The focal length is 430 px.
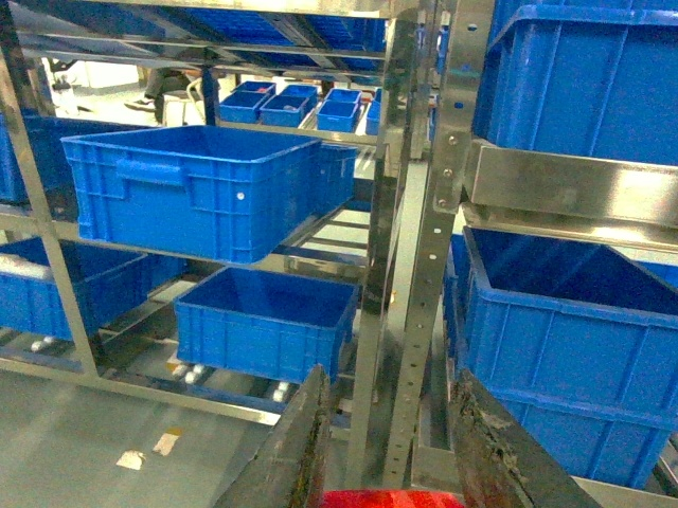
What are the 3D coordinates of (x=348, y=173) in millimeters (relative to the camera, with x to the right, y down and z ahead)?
(13, -286, 1262)

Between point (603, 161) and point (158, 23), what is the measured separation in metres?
0.780

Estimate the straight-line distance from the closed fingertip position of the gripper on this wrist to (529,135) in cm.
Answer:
48.5

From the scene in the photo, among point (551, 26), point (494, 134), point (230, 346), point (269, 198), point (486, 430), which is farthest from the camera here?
point (230, 346)

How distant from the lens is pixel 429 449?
30.47 inches

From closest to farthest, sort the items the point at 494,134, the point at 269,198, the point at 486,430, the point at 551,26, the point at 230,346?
the point at 486,430 < the point at 551,26 < the point at 494,134 < the point at 269,198 < the point at 230,346

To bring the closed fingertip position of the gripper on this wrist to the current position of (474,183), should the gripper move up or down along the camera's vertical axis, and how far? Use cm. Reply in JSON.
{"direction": "up", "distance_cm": 13.0}

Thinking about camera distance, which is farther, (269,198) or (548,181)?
(269,198)

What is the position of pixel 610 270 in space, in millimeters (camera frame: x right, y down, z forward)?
(603, 2, 949)

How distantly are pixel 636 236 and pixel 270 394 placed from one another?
112.0 centimetres

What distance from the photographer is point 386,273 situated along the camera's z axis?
737mm

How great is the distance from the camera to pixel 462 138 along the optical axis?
0.639 m

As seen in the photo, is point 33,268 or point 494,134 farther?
point 33,268

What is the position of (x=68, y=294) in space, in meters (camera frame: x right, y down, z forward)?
(-0.595, 0.055, 0.915)

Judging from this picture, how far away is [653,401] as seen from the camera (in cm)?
66.4

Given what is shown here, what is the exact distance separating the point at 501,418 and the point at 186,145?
1022mm

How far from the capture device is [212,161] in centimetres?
60.6

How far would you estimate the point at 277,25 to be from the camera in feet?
2.345

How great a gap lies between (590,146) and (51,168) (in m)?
0.902

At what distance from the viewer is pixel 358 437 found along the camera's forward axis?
931 millimetres

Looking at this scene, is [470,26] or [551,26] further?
[470,26]

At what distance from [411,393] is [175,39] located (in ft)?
2.961

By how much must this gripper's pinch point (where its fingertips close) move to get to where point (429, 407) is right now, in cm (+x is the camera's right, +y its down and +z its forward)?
(17.1, 26.9, 78.8)

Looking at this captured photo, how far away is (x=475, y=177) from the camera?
0.526 metres

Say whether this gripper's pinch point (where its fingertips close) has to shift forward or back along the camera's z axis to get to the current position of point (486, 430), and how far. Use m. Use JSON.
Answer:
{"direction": "back", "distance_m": 0.023}

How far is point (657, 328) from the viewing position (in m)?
0.613
